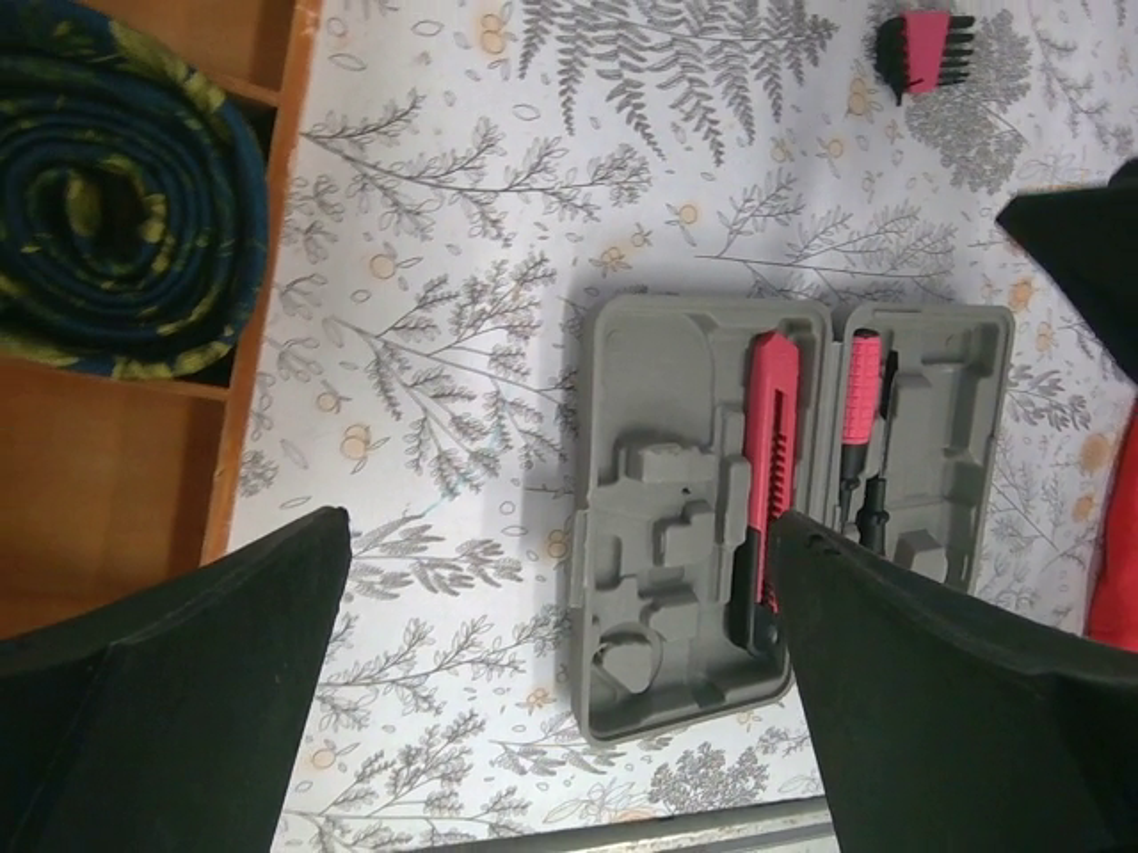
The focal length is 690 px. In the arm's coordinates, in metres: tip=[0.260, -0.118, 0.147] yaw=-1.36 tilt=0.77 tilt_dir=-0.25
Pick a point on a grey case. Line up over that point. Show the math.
Grey case: pixel (665, 359)
Spot straight below the gripper: (418, 418)
Offset right in the picture: about 0.109 m
Offset up in the picture: about 0.021 m
Picture right, in the arm's axes = (cos(yaw), sin(yaw)) = (cos(-1.36), sin(-1.36)) = (0.209, -0.978)
Picture up, in the arm's axes = (-sin(yaw), cos(yaw)) = (0.978, 0.209)
Move = offset right * picture right + offset up * picture up = 0.109 * (0.209, -0.978) + 0.021 * (0.978, 0.209) = (0.043, -0.102) m
New position = tip + move = (0.260, -0.118) + (0.043, -0.102) = (0.303, -0.220) m
Length of the move = sqrt(0.043^2 + (-0.102)^2) = 0.111 m
Lined up to begin with (within 0.02 m)? 0.111 >= 0.02, so no
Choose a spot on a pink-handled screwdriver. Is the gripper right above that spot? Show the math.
Pink-handled screwdriver: pixel (863, 390)
Spot straight below the gripper: (418, 418)
Offset right in the picture: about 0.209 m
Offset up in the picture: about 0.004 m
Picture right, in the arm's axes = (cos(yaw), sin(yaw)) = (cos(-1.36), sin(-1.36)) = (0.209, -0.978)
Picture up, in the arm's axes = (-sin(yaw), cos(yaw)) = (0.978, 0.209)
Move = offset right * picture right + offset up * picture up = 0.209 * (0.209, -0.978) + 0.004 * (0.978, 0.209) = (0.048, -0.204) m
New position = tip + move = (0.260, -0.118) + (0.048, -0.204) = (0.308, -0.322) m
Length of the move = sqrt(0.048^2 + (-0.204)^2) = 0.210 m
Lined up (within 0.02 m)? 0.210 >= 0.02, so no
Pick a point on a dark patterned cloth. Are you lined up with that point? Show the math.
Dark patterned cloth: pixel (132, 169)
Spot straight below the gripper: (418, 418)
Offset right in the picture: about -0.085 m
Offset up in the picture: about 0.082 m
Picture right, in the arm's axes = (cos(yaw), sin(yaw)) = (cos(-1.36), sin(-1.36)) = (0.209, -0.978)
Picture up, in the arm's axes = (-sin(yaw), cos(yaw)) = (0.978, 0.209)
Move = offset right * picture right + offset up * picture up = -0.085 * (0.209, -0.978) + 0.082 * (0.978, 0.209) = (0.062, 0.100) m
New position = tip + move = (0.260, -0.118) + (0.062, 0.100) = (0.322, -0.018) m
Length of the move = sqrt(0.062^2 + 0.100^2) = 0.118 m
Lined up (within 0.02 m)? 0.118 >= 0.02, so no
